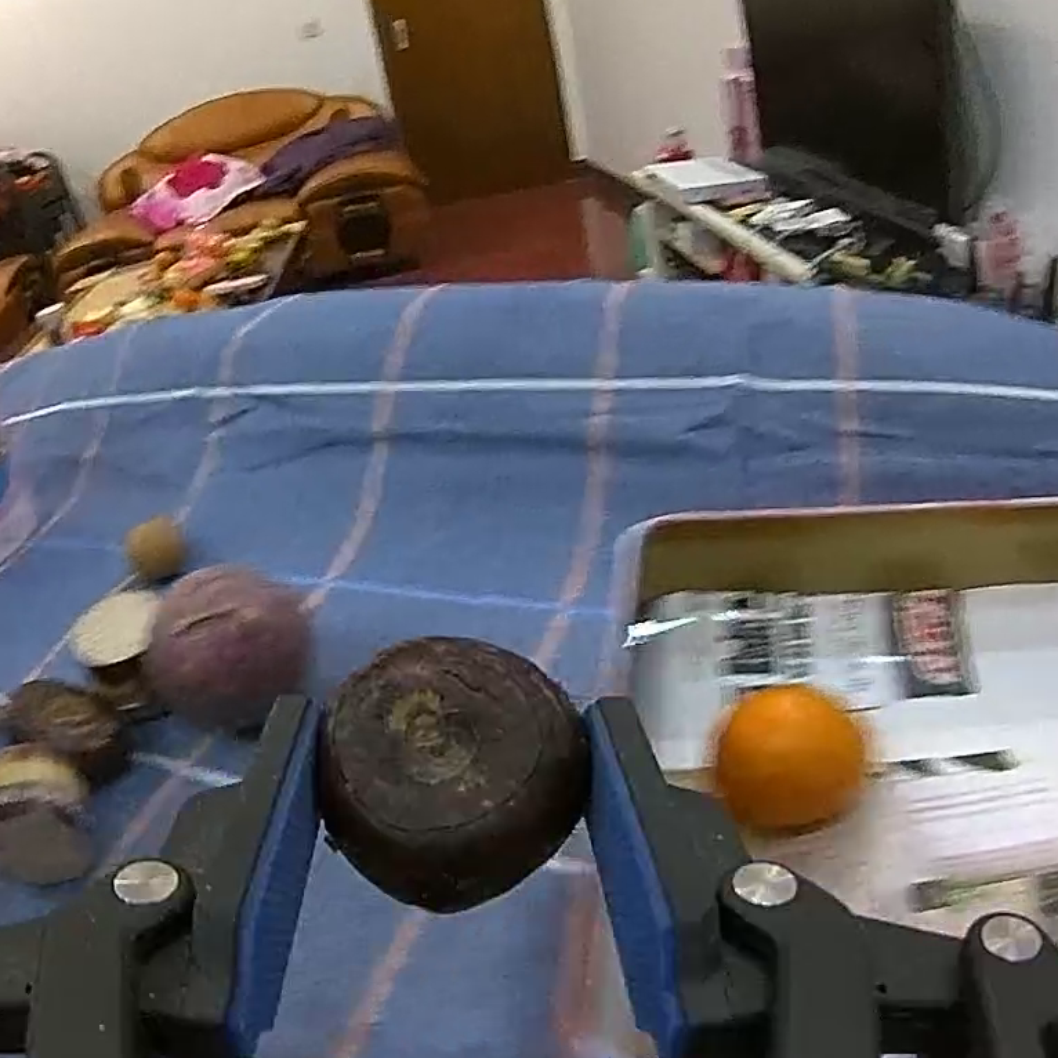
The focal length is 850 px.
For the dark brown round fruit, the width is 3.7 cm.
The dark brown round fruit sits 10.5 cm from the camera.
